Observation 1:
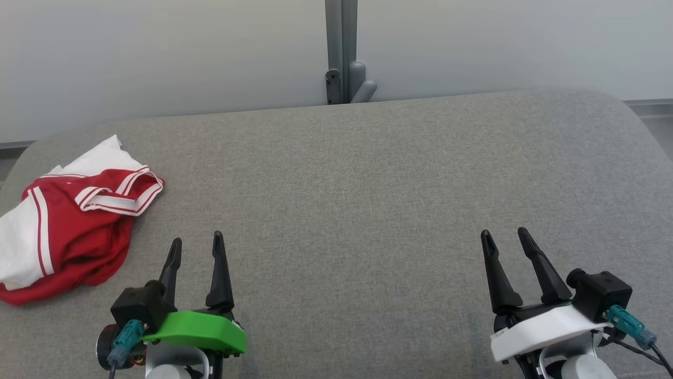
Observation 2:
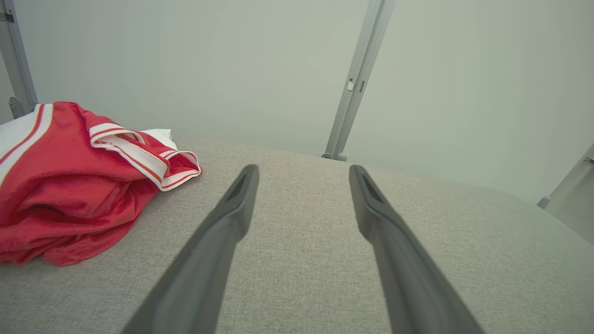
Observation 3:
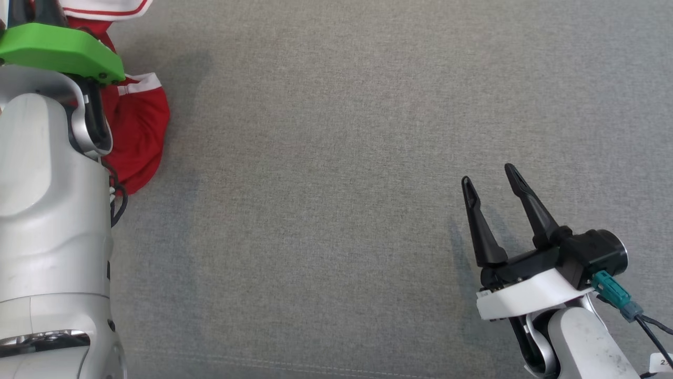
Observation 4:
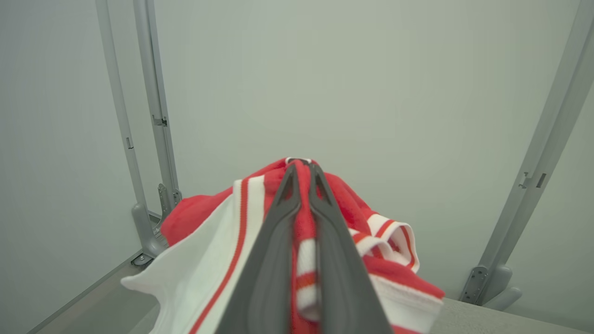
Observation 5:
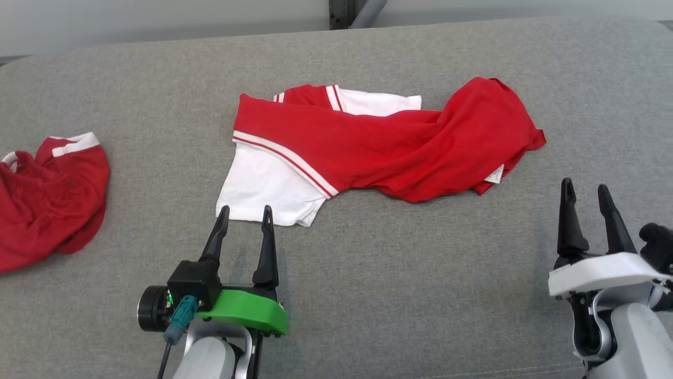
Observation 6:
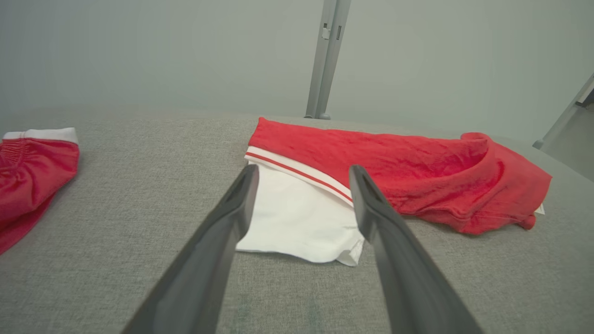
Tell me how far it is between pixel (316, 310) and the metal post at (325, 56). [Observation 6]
around 64.3 centimeters
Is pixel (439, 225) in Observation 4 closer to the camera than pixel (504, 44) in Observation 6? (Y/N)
Y
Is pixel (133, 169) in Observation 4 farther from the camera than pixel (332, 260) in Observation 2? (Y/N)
Y
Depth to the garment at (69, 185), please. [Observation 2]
around 18.1 centimeters
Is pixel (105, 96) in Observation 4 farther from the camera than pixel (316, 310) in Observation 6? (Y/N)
Y
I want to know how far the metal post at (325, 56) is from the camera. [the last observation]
around 65.3 centimeters
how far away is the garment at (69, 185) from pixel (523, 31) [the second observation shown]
around 107.6 centimeters
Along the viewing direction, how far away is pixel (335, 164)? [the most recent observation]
around 24.4 centimeters
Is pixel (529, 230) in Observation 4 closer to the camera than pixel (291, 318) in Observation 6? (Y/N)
N
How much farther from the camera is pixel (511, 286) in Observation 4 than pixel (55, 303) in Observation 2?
39.4 centimeters
